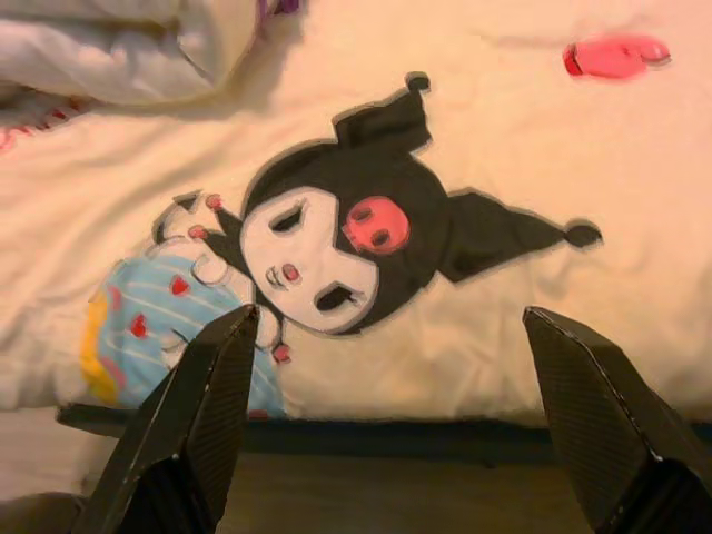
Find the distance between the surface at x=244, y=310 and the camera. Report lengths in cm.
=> I'd estimate 10.7cm.
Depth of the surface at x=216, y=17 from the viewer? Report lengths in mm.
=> Approximately 313mm.
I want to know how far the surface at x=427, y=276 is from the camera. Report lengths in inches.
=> Estimated at 10.6in.
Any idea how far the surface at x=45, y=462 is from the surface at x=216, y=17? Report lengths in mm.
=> Close to 827mm.
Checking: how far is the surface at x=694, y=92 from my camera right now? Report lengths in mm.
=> Looks like 319mm.
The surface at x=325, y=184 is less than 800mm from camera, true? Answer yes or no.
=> Yes
